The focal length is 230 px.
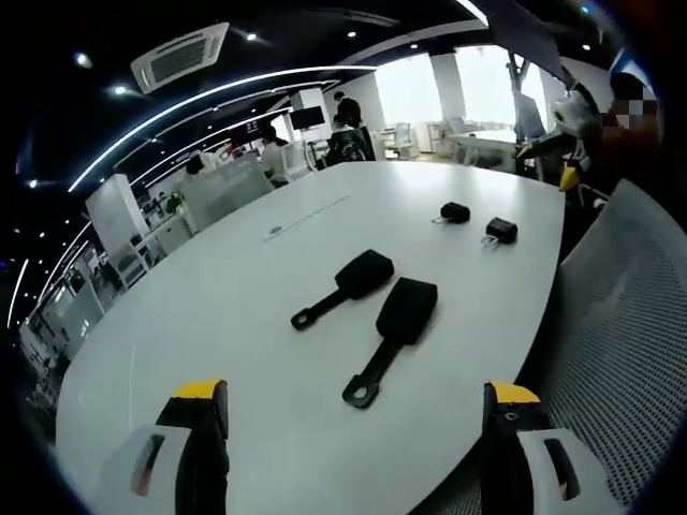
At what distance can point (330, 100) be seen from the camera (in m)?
4.649

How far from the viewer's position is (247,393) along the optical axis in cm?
21.9

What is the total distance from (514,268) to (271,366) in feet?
1.150

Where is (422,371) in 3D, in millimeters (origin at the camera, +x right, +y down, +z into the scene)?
(66, 95, 201)

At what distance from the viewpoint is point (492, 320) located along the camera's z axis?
0.221 metres

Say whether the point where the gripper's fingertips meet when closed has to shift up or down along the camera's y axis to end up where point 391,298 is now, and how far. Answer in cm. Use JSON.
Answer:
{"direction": "up", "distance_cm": 3.1}

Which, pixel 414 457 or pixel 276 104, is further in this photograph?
pixel 276 104

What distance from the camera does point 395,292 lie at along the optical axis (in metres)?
0.256

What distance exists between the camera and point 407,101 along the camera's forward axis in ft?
11.733

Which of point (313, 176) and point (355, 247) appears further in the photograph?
point (313, 176)

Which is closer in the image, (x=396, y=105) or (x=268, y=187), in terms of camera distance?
(x=268, y=187)

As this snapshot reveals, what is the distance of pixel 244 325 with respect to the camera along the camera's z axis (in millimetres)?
313

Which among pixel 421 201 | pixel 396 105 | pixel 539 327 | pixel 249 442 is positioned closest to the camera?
pixel 249 442

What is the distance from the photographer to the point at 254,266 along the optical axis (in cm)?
44.5

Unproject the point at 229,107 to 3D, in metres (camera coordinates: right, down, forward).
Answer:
(-3.116, -4.125, 3.849)

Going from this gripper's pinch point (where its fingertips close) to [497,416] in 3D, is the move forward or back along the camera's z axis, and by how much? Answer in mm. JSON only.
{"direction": "back", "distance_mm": 50}

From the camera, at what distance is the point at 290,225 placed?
1.862 feet

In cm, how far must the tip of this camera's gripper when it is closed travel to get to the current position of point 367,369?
10.6

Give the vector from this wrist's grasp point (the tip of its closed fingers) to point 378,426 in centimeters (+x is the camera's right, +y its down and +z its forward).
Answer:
(1.7, 7.7, 5.3)

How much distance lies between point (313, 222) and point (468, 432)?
516mm

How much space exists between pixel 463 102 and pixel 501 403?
4.695 metres

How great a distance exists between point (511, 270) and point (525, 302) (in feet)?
0.200

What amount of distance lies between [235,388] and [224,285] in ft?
0.845

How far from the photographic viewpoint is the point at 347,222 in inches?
19.52

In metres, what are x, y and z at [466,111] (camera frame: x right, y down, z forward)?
(2.032, -2.984, 2.991)

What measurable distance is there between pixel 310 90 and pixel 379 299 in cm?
627.2

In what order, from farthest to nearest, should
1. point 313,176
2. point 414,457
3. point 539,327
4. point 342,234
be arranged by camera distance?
point 313,176, point 342,234, point 539,327, point 414,457
